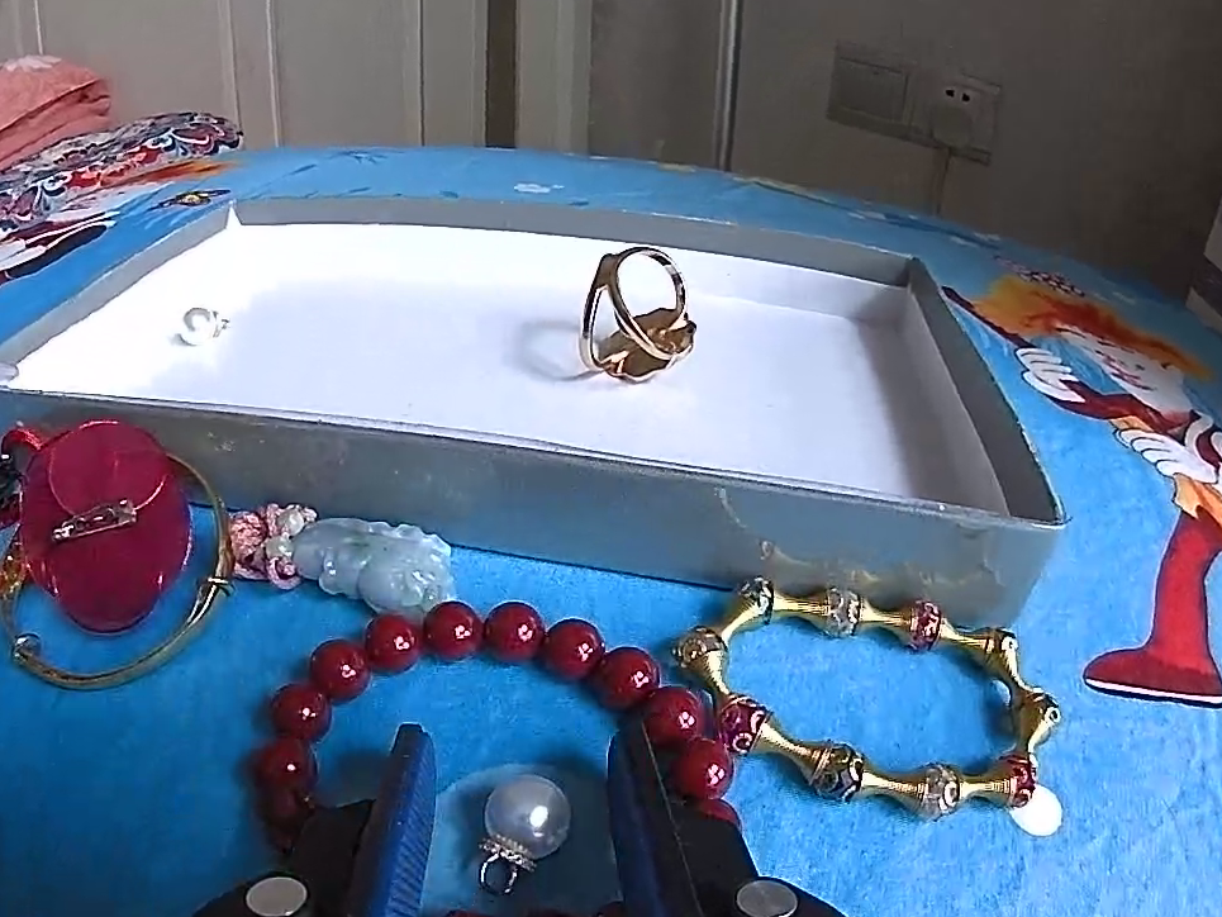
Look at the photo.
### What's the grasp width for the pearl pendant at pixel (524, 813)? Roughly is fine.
13 millimeters

